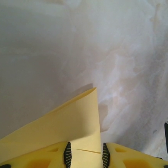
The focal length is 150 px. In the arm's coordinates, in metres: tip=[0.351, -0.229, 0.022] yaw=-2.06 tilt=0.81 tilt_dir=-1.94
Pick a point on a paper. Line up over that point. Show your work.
Paper: pixel (69, 120)
Going straight down, the gripper lands at: (77, 142)
Error right in the image: about -0.006 m
Error up in the image: about 0.020 m
Image right, in the arm's axes = (cos(yaw), sin(yaw)) = (cos(-2.06), sin(-2.06)) = (-0.470, -0.883)
Image up, in the arm's axes = (-sin(yaw), cos(yaw)) = (0.883, -0.470)
Move = error right * image right + error up * image up = -0.006 * (-0.470, -0.883) + 0.020 * (0.883, -0.470) = (0.020, -0.004) m
Goal = tip + move = (0.351, -0.229) + (0.020, -0.004) = (0.371, -0.233) m
Distance to move = sqrt(0.020^2 + (-0.004)^2) = 0.02040 m
Lined up before the move (within 0.02 m)? 0.02040 >= 0.02, so no
